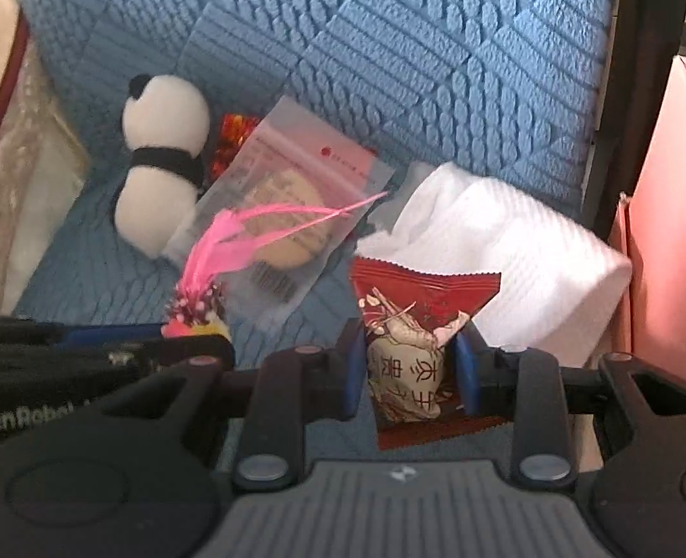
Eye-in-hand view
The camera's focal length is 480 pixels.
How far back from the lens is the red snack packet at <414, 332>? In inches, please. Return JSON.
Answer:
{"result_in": 5.2}
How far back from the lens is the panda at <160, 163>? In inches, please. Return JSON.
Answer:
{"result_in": 10.0}
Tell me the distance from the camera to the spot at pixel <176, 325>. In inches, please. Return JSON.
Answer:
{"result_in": 7.3}
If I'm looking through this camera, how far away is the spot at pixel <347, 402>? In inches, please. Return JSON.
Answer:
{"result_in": 3.7}
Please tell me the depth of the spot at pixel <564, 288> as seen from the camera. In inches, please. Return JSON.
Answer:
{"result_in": 7.4}
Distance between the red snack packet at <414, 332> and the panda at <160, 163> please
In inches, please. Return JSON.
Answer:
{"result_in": 7.5}
